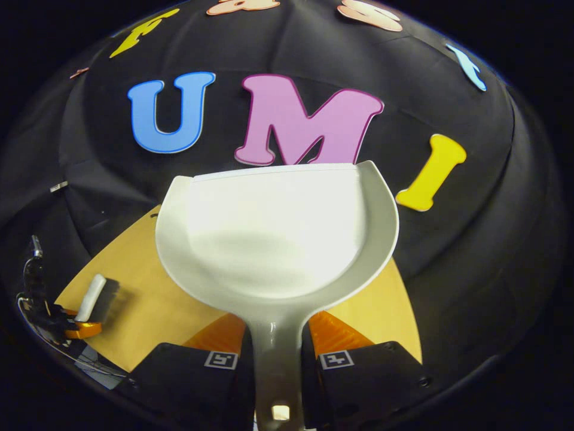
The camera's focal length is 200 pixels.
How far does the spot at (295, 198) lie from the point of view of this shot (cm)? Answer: approximately 18.2cm
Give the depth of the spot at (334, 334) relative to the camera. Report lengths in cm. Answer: approximately 8.8cm
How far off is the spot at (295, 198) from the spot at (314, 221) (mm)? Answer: approximately 31mm
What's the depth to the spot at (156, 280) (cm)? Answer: approximately 41.3cm
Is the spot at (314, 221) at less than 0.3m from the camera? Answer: yes
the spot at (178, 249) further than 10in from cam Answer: no
